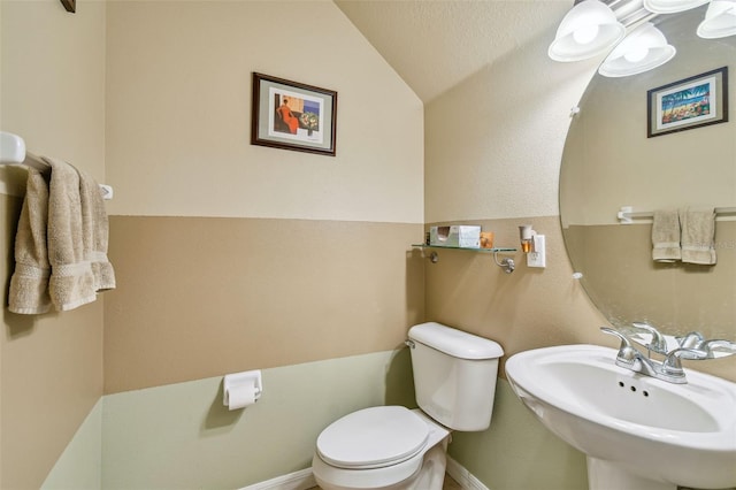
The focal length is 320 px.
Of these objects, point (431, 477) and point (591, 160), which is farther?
point (431, 477)

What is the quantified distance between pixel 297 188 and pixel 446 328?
42.3 inches

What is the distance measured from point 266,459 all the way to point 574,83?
6.93ft

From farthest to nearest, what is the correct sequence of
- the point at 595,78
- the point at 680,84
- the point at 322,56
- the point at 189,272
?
the point at 322,56
the point at 189,272
the point at 595,78
the point at 680,84

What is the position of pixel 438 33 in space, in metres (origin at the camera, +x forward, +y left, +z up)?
(1.54, -0.34, 1.02)

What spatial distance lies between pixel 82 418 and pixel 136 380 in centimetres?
25

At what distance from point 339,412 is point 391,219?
3.61ft

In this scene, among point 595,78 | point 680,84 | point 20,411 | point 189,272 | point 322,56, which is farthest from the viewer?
point 322,56

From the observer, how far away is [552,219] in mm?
1265

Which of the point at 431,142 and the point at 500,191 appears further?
the point at 431,142

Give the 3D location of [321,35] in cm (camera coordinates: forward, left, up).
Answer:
(169, 25, 111)

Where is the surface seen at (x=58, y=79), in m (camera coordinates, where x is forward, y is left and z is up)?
(0.90, 0.88, 0.47)

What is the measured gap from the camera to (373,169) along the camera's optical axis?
1.81 m

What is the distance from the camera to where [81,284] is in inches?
31.2

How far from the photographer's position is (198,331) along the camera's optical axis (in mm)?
1432

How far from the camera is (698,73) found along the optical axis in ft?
3.01

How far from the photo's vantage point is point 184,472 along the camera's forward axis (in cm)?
140

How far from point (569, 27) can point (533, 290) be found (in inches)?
37.0

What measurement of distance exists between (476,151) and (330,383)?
1418 millimetres

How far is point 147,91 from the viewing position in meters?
1.35

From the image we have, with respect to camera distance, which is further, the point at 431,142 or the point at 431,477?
the point at 431,142

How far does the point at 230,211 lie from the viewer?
4.87 feet

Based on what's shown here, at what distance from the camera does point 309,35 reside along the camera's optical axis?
1.66 meters
